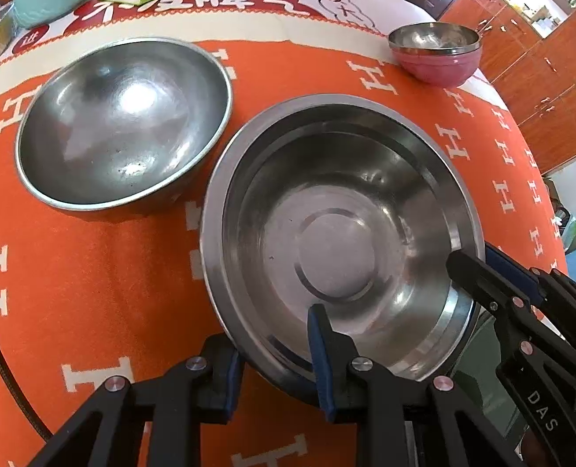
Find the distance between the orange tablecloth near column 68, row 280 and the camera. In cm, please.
11.4

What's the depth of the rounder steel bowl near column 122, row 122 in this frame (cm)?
12.1

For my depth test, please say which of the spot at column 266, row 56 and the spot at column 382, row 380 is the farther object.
spot at column 266, row 56

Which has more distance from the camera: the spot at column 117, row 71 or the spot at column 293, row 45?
spot at column 293, row 45

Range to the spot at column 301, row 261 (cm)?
14.9

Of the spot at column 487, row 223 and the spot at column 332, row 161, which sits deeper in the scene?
spot at column 487, row 223

